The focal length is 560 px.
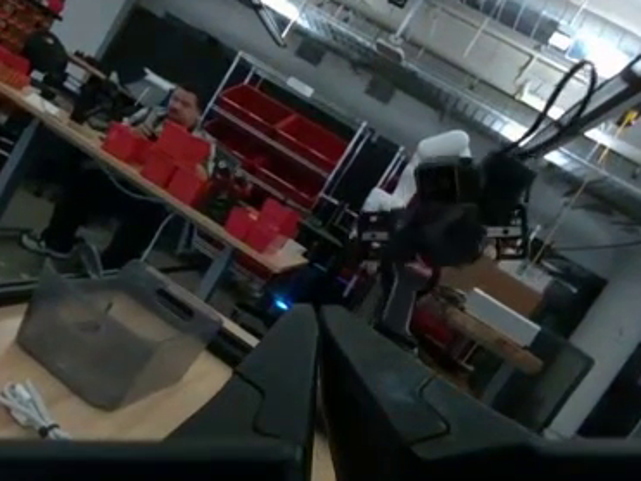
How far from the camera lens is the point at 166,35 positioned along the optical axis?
4.97m

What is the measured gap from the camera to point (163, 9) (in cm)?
507.0

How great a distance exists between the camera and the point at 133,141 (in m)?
2.45

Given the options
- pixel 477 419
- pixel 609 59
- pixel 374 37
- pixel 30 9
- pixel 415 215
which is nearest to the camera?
pixel 477 419

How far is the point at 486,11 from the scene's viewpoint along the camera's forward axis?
359.3 centimetres

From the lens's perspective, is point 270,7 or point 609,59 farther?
point 270,7

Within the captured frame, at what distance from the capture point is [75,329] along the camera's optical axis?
0.49 metres

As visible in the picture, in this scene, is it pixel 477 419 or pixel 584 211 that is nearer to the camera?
pixel 477 419

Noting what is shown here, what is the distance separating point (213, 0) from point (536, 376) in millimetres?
4183

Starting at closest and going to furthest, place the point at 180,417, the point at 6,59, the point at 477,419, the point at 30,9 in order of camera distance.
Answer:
the point at 477,419, the point at 180,417, the point at 6,59, the point at 30,9

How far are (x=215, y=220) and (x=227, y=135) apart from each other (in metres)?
2.61

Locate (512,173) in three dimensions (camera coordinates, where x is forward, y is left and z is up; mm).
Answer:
(646, -213, 74)

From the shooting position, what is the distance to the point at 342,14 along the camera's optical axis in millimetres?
4718

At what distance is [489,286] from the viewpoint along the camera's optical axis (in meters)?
2.52

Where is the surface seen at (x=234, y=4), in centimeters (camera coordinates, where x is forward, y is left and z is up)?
(506.1, 79.9, 216.4)

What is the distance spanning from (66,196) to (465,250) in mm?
3182

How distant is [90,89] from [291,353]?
3.20 metres

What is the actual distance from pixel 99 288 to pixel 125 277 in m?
0.05

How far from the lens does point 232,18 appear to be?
5.06 metres

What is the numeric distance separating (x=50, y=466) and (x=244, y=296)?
4.25 meters

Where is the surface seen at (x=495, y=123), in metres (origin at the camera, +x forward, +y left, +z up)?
(4.805, -1.442, 0.974)

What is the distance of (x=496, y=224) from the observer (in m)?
0.59

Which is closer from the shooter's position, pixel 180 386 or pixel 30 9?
pixel 180 386
